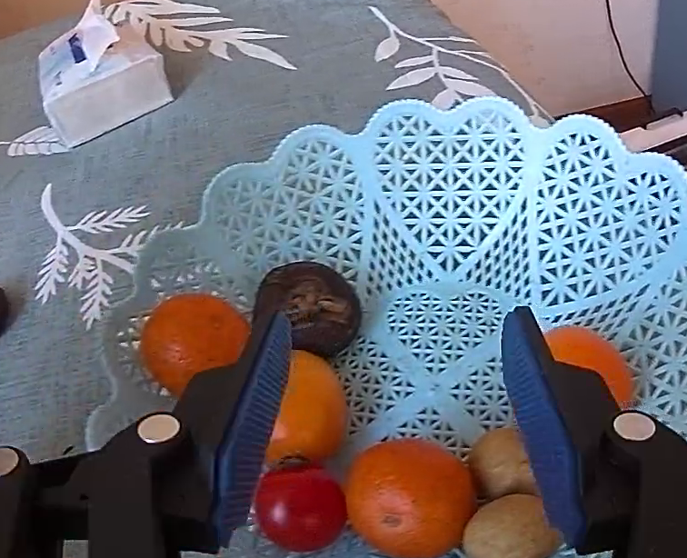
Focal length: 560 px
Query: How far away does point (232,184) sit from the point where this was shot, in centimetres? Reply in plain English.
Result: Maybe 23.2cm.
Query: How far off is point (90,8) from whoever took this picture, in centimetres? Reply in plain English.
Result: That's 41.7cm.
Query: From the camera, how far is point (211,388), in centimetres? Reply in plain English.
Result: 9.6cm from the camera.
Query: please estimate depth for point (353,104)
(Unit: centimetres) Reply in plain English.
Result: Somewhere near 34.9cm.
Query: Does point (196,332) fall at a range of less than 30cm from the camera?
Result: Yes.
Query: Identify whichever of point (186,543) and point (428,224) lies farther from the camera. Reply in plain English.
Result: Point (428,224) is farther.
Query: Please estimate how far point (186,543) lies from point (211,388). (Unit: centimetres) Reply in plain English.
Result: Best guess: 3.1cm.
